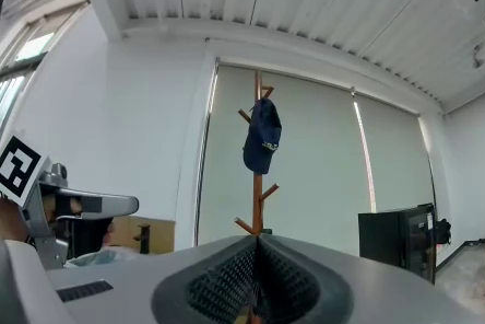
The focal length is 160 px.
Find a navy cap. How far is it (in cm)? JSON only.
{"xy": [261, 143], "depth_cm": 57.0}
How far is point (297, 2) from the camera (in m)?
1.321
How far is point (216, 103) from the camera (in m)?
1.544
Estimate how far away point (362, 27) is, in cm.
147.1
